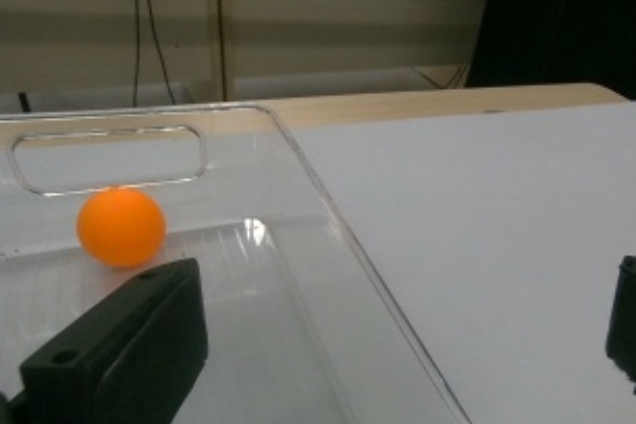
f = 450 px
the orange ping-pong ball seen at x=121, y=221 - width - 41 mm
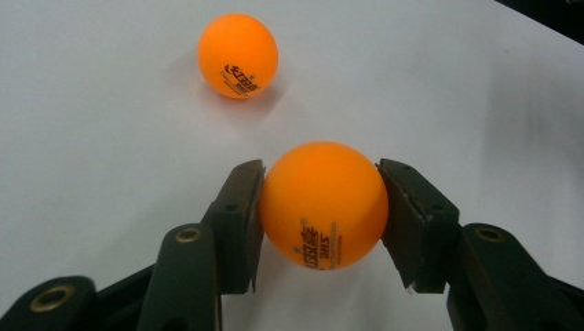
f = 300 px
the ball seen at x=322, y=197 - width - 32 mm
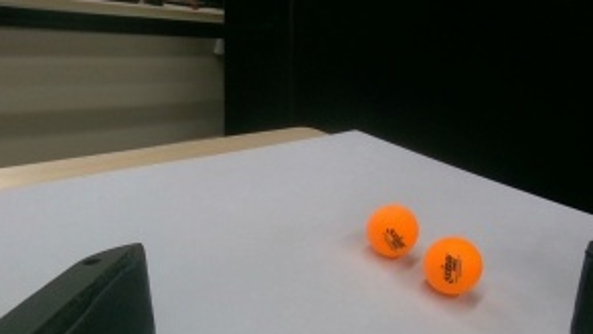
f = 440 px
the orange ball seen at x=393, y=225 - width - 38 mm
